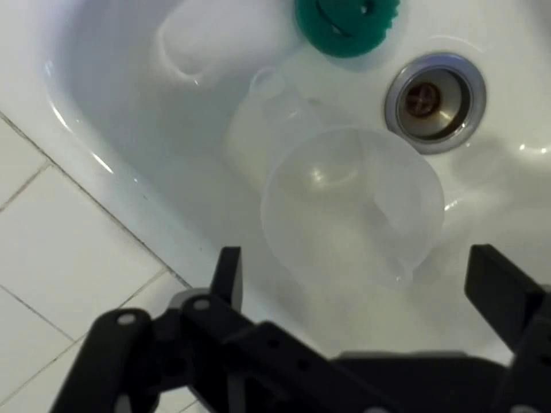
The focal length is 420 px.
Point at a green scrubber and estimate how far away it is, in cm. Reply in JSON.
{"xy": [345, 24], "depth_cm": 40.6}
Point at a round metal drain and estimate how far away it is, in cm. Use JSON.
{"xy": [434, 101], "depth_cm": 49.2}
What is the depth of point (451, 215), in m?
0.520
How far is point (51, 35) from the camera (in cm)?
26.1
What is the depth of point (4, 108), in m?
0.274
